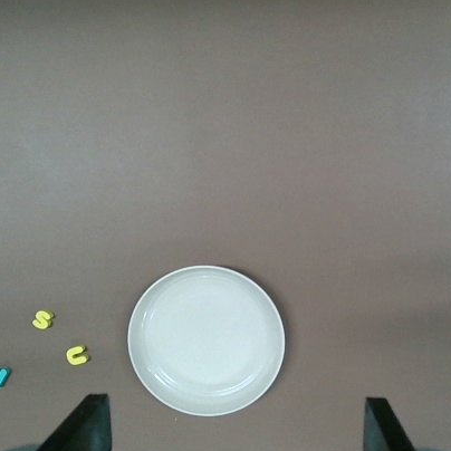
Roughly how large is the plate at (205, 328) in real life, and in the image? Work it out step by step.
Real span ≈ 19.7 cm
Opposite edges: (128, 341), (284, 341)
Apparent span = 284 - 128 = 156 px
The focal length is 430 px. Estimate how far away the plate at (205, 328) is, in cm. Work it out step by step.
Distance = focal length * real span / apparent span = 430 * 19.7 / 156 = 54.3 cm
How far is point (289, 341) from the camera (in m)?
0.564
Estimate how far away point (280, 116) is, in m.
0.523
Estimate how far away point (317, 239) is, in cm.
54.4
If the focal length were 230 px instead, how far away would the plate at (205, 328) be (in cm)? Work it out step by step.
Distance = focal length * real span / apparent span = 230 * 19.7 / 156 = 29.0 cm
